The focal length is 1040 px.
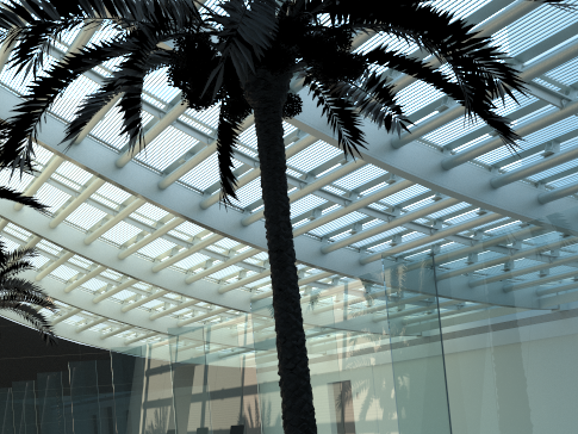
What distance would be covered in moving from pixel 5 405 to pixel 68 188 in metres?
6.58

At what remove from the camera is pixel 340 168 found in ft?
58.7

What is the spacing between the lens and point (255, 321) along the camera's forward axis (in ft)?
37.0

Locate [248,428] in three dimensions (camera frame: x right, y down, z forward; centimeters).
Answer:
(-50, 262, 1265)

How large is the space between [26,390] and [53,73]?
15996 millimetres

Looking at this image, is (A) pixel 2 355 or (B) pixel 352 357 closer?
(B) pixel 352 357

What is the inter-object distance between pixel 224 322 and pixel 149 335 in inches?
921

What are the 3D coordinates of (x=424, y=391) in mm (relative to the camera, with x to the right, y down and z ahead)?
(1150, 1480, 8715)

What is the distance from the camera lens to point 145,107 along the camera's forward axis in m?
18.2

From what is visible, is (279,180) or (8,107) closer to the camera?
(279,180)

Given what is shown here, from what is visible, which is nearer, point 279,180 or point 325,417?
point 279,180

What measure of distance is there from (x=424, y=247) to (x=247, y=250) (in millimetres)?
4114

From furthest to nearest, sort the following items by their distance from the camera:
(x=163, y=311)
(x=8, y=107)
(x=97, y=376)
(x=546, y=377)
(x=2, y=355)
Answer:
(x=2, y=355) > (x=163, y=311) > (x=8, y=107) > (x=97, y=376) > (x=546, y=377)

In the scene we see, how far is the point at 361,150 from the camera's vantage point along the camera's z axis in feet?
53.0

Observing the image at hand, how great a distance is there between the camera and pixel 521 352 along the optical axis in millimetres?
7925

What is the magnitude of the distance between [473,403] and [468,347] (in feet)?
1.52

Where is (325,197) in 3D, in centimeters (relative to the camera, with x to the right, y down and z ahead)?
(68, -34, 1939)

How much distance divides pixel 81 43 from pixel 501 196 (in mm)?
7153

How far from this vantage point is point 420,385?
8.71 meters

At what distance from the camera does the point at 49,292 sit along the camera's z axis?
31971 millimetres

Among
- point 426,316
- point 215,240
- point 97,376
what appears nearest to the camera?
point 426,316

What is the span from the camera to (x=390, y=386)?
9643 millimetres

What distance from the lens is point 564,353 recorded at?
7.49m
